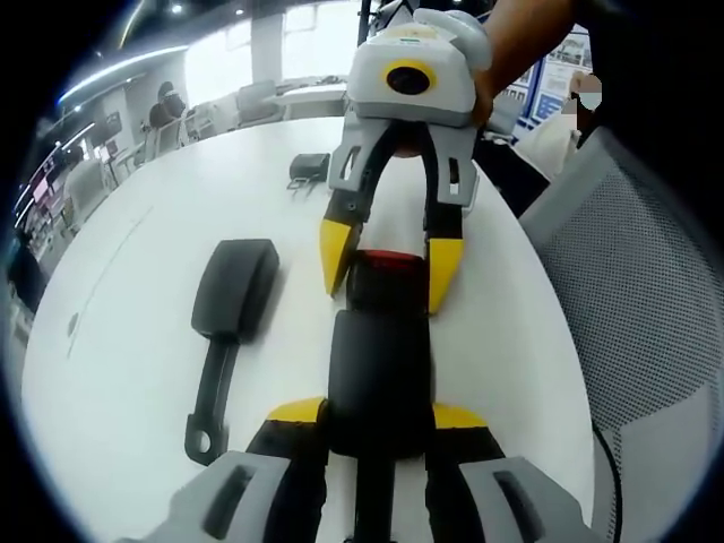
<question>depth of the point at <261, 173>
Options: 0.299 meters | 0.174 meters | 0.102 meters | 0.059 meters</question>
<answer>0.299 meters</answer>
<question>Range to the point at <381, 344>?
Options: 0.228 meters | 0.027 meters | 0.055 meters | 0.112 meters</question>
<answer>0.112 meters</answer>
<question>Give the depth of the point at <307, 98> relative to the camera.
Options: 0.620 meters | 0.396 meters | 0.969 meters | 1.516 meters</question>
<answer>1.516 meters</answer>
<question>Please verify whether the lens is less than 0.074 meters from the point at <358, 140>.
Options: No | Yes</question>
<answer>No</answer>
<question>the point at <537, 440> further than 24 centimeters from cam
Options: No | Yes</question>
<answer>No</answer>
